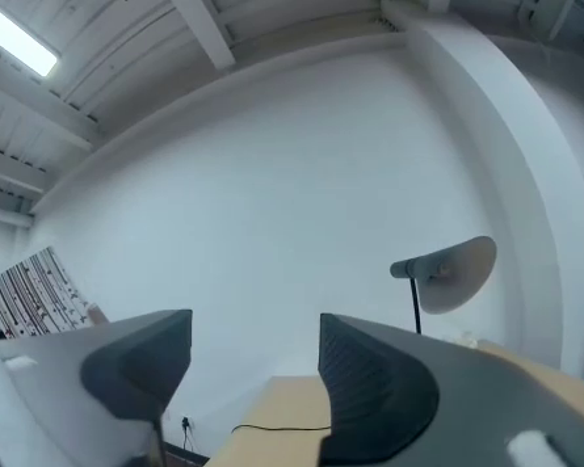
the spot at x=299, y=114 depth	1051 millimeters
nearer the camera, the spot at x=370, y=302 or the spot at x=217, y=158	The spot at x=370, y=302
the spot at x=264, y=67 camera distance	1102 millimeters
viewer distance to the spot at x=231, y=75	1101 millimeters
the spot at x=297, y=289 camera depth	891 millimeters
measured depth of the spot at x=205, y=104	1232 millimeters
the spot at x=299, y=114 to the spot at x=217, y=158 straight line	563 millimeters
